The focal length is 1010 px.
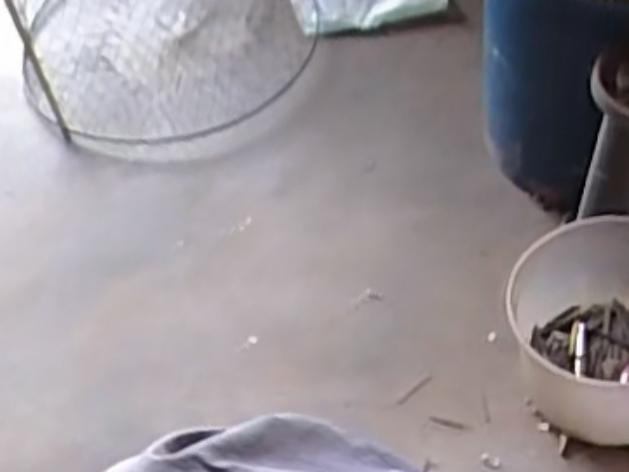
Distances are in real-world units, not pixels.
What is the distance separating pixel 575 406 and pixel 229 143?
0.460 meters

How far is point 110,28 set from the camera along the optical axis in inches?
41.93

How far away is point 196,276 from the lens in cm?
94.9

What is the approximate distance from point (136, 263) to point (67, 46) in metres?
0.263

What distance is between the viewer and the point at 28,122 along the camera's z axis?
109.1 centimetres

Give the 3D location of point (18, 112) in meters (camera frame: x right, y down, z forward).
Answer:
(-0.322, -0.134, 1.104)

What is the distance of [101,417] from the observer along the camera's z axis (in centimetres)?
85.7

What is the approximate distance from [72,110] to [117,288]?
0.222 metres

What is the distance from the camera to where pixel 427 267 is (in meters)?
0.941

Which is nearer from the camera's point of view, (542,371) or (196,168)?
(542,371)

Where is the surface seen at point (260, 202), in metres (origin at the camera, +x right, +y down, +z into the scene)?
(-0.054, -0.033, 1.009)

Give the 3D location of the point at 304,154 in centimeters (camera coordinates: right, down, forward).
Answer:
(-1.1, -8.4, 104.5)

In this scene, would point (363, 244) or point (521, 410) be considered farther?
point (363, 244)

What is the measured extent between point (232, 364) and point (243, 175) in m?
0.223

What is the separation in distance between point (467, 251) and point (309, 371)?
0.192 metres

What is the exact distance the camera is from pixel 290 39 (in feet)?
3.731

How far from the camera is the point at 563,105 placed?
911 mm

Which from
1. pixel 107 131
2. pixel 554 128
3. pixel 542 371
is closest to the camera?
pixel 542 371

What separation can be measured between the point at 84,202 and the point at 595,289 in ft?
1.668

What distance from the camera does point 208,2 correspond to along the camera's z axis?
3.686 ft

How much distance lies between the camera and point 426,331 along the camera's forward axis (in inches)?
35.63

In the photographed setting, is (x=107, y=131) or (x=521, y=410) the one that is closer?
(x=521, y=410)

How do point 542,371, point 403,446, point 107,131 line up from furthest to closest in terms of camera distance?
point 107,131 > point 403,446 > point 542,371
